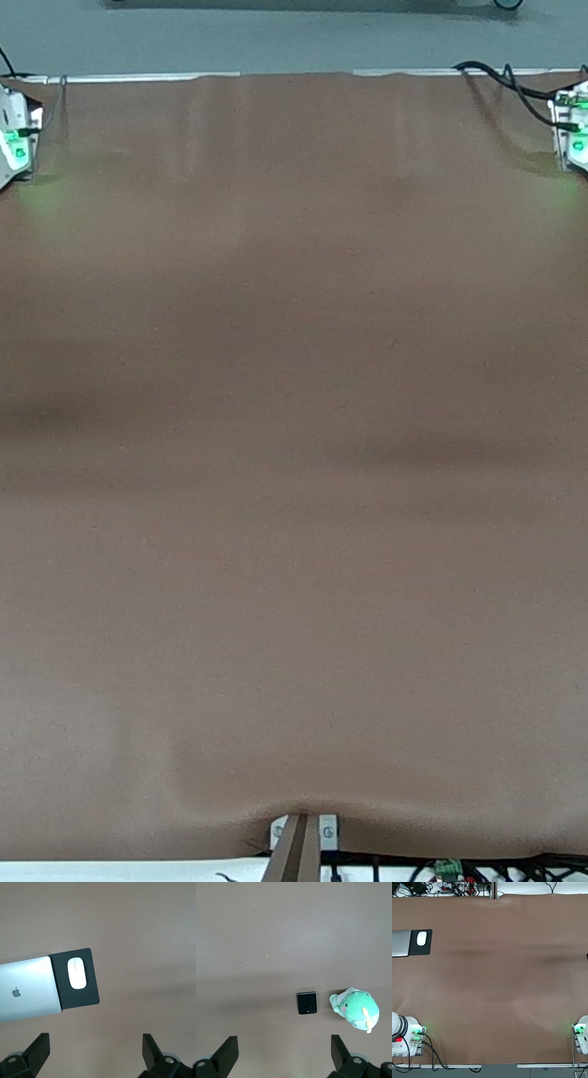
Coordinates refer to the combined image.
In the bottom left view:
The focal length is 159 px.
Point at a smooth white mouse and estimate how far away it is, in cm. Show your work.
Position in the image: (77, 972)
Opposite edges: (74, 957), (79, 988)
Size in the image = sqrt((79 - 74)^2 + (988 - 957)^2) = 31 px
Physical size ≈ 11.3 cm
Depth = focal length * physical size / size in the image = 159 * 11.3 / 31 = 58.0 cm
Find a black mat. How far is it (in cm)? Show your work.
Position in the image: (84, 998)
Opposite edges: (69, 951), (79, 1006)
Size in the image = sqrt((79 - 69)^2 + (1006 - 951)^2) = 56 px
Physical size ≈ 20.7 cm
Depth = focal length * physical size / size in the image = 159 * 20.7 / 56 = 58.8 cm
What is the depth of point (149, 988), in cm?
58.5
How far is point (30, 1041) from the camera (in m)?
0.615
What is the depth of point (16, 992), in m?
0.579
